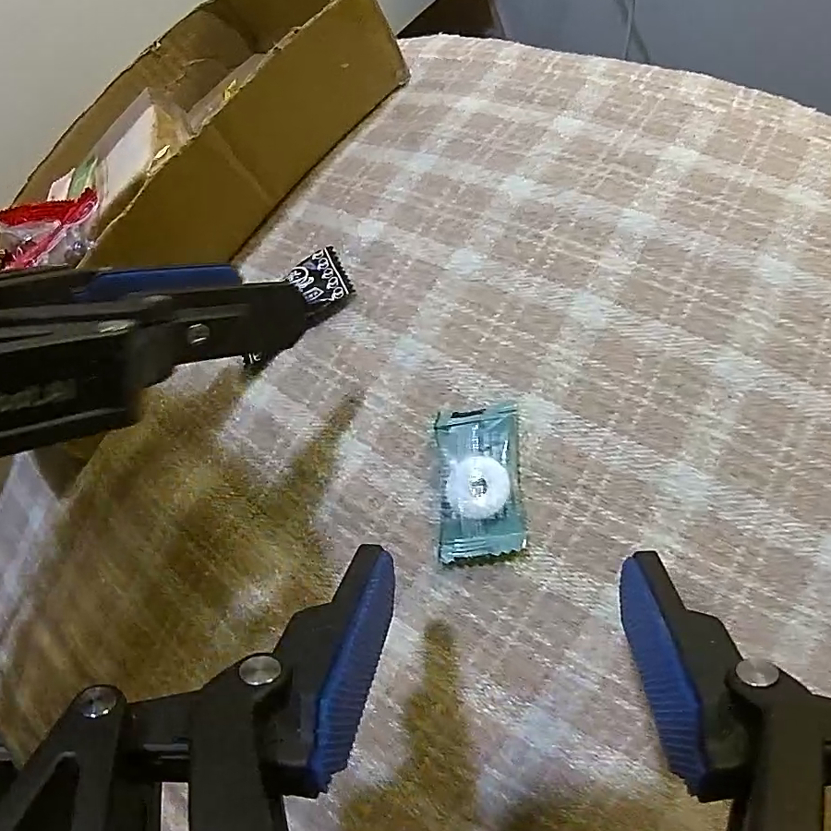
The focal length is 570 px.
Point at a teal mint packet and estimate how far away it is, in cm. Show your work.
Location: (479, 484)
Edges: (472, 410), (483, 558)
Apparent size = √((483 - 472)² + (558 - 410)²) = 148 px
Physical size ≈ 4.3 cm
Distance = focal length × physical size / apparent size = 570 × 4.3 / 148 = 16.6 cm
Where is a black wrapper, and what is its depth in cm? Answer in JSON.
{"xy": [320, 283], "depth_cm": 20.0}
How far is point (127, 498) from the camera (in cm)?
19.5
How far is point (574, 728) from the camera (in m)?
0.133
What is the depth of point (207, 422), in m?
0.198
